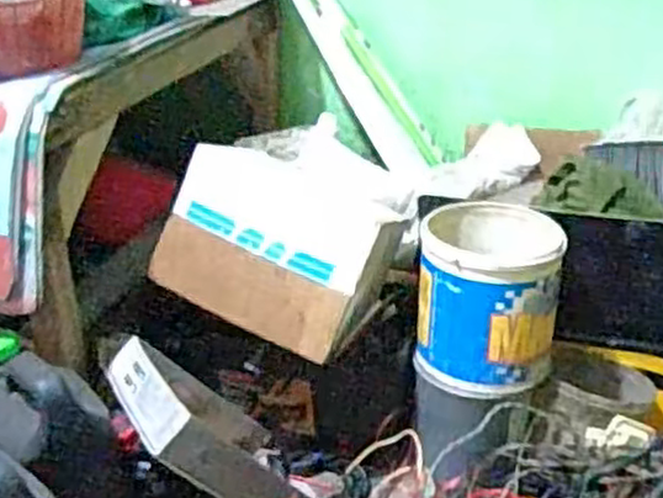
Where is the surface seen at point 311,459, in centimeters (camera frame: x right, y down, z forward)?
(-2.8, 28.8, 117.1)

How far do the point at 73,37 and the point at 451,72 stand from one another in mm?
736

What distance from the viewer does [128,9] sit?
106.0 cm

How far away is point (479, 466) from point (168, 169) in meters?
0.578

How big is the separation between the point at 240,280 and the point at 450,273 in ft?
0.844

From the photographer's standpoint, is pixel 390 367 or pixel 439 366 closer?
pixel 439 366

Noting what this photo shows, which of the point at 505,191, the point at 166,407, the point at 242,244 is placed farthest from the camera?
the point at 505,191

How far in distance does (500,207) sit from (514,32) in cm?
40.9

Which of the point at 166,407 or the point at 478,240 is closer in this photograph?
the point at 166,407

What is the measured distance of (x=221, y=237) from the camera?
103.3cm

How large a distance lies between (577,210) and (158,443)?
63.8 centimetres

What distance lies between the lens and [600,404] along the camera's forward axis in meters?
1.074

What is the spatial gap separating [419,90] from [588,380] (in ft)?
1.972

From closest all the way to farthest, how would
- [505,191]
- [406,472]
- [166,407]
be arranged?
[166,407] → [406,472] → [505,191]

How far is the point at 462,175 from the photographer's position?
1.355 meters

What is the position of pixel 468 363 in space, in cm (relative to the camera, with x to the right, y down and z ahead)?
(17.0, 14.0, 104.2)

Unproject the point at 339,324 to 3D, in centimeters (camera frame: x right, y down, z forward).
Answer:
(1.0, 9.2, 103.2)

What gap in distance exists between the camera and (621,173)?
1.178 meters

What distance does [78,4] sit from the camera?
3.029 feet

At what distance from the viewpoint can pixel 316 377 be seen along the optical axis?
3.858 ft

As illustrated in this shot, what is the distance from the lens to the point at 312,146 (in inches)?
57.00

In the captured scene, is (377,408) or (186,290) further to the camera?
(377,408)

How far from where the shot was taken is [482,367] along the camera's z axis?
40.89 inches
